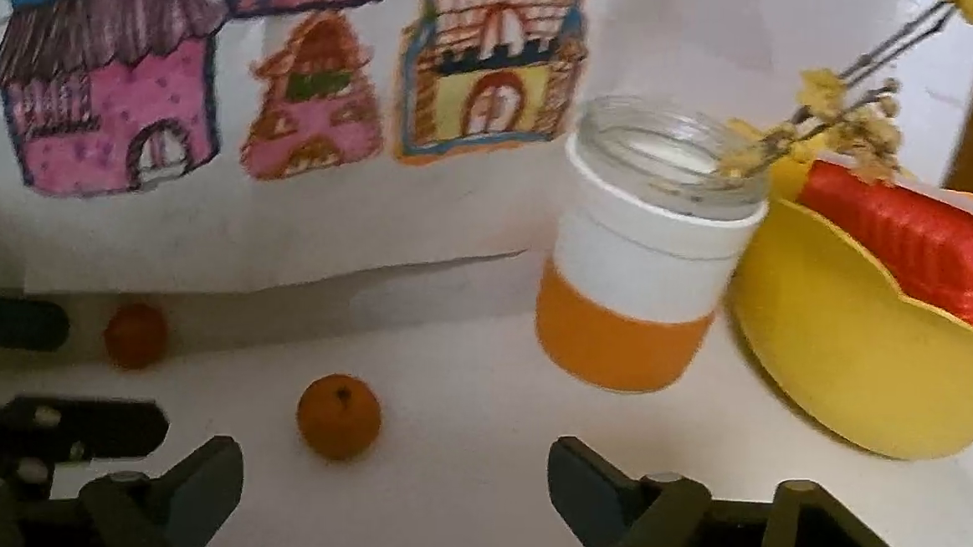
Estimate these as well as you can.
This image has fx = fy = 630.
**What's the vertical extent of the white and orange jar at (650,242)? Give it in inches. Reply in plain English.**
It's 4.1 inches tall.

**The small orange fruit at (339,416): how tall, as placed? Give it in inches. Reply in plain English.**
It's 0.9 inches tall.

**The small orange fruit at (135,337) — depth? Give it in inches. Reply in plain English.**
I'd say 8.9 inches.

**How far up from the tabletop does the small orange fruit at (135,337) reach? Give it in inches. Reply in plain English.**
It's 0.9 inches tall.

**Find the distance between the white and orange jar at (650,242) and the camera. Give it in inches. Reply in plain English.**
I'd estimate 8.2 inches.

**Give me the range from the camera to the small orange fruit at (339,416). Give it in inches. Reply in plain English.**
That's 8.1 inches.

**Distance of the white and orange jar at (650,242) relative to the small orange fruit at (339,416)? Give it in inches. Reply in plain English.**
4.9 inches or so.

